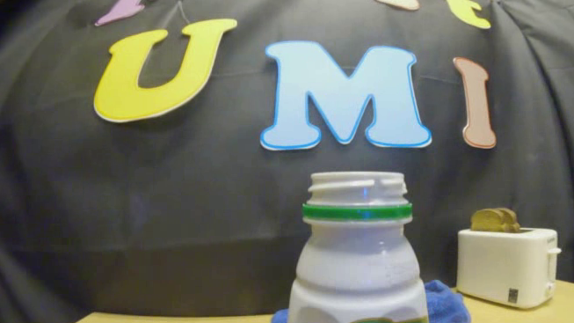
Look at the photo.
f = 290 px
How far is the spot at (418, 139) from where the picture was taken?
Close to 615 millimetres.
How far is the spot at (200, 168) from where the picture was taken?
Close to 561 millimetres.
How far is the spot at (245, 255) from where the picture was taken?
Close to 538 millimetres.
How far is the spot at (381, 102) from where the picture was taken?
Close to 622 millimetres.
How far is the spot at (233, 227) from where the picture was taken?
Close to 544 millimetres.
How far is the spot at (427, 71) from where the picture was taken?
Close to 678 millimetres.
